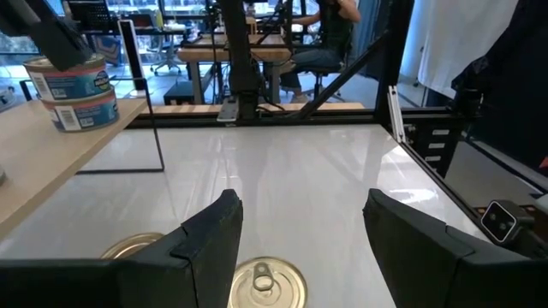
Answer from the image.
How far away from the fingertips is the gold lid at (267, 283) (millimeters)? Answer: Roughly 208 mm.
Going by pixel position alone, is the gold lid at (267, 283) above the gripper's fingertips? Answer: No.
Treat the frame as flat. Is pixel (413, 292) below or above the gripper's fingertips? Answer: Below.
